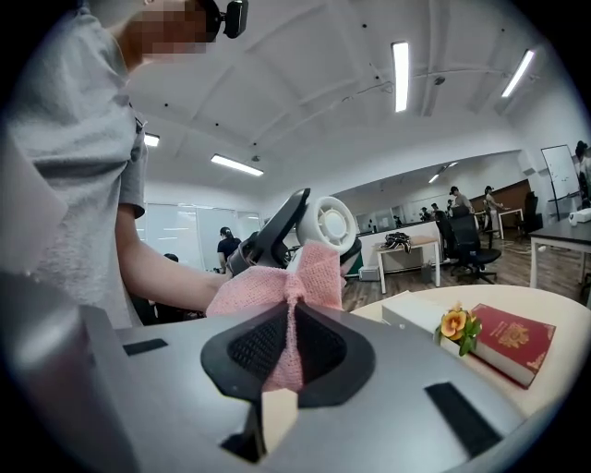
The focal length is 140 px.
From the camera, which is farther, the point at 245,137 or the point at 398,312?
the point at 245,137

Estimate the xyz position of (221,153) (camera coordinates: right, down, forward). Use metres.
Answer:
(-1.887, -2.033, 2.995)

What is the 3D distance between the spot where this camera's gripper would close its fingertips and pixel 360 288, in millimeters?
2865

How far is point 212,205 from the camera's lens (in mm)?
3276

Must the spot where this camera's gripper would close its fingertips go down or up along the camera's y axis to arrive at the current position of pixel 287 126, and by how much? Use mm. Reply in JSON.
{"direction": "up", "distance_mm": 2596}

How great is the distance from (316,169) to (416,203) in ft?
15.313

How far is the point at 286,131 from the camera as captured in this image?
7.492 feet

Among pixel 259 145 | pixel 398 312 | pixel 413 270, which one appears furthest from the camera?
pixel 259 145

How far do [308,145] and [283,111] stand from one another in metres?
1.251

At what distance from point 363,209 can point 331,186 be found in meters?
3.122

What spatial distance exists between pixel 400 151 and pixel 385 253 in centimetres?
238.0

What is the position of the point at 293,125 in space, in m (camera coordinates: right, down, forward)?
(-0.061, -2.570, 2.796)

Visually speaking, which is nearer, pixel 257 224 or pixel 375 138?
pixel 375 138

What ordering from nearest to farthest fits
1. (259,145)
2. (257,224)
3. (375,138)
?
(375,138)
(259,145)
(257,224)

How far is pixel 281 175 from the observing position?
4.135 meters

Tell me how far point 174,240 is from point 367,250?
13.999 feet

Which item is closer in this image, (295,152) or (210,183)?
(210,183)

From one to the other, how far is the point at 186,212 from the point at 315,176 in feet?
10.971

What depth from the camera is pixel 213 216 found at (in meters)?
3.235

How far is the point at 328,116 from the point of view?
2.586 meters

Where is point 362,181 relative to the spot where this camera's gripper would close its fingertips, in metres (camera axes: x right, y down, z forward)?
(1.579, -1.293, 2.883)

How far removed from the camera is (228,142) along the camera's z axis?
2.785m

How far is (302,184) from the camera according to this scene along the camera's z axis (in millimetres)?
3802

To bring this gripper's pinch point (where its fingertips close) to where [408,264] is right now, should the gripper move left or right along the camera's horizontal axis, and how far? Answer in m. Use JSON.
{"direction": "right", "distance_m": 2.409}

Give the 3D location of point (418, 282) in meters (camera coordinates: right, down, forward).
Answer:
(2.146, 0.842, 1.891)

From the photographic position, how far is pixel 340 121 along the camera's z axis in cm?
273.5

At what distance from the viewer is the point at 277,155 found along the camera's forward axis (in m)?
3.621
